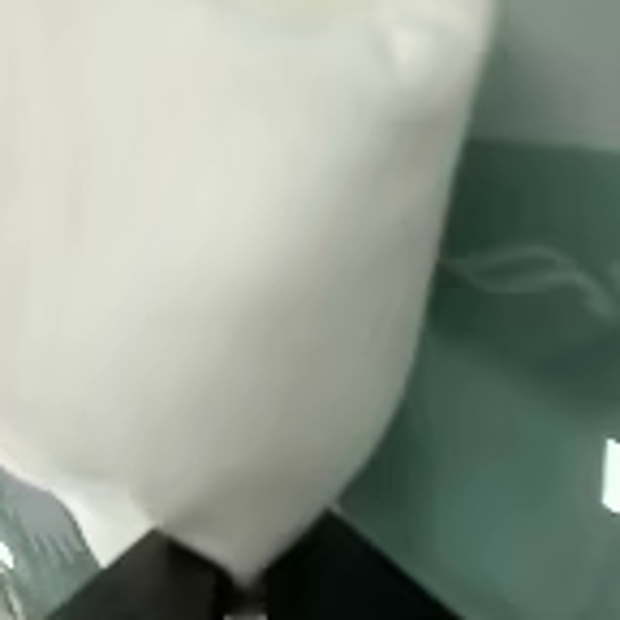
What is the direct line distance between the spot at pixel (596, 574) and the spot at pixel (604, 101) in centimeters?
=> 7.7 centimeters.
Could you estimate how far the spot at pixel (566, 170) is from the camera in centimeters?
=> 13.5 centimeters.
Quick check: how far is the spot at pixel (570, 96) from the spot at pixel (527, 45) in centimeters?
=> 0.9 centimeters.
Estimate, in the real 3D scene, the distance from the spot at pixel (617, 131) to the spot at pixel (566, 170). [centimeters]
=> 1.0 centimeters.
